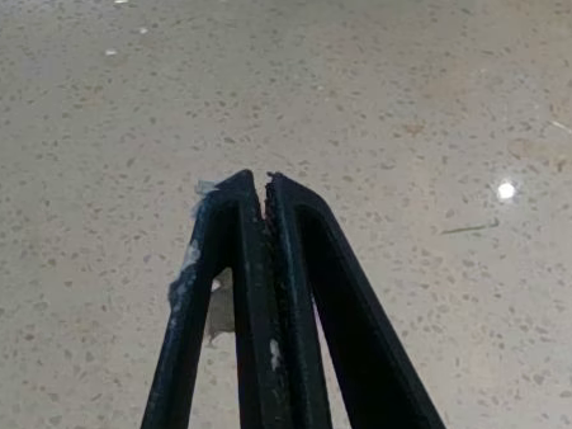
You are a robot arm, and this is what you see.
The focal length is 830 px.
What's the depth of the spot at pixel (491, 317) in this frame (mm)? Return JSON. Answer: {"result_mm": 329}
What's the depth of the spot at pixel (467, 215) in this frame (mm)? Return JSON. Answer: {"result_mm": 359}
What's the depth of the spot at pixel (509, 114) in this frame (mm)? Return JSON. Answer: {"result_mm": 400}
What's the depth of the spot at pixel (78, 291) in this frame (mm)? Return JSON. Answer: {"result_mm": 320}
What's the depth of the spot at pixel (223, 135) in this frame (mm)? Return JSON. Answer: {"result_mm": 378}
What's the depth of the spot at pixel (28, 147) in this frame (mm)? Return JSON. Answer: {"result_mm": 364}
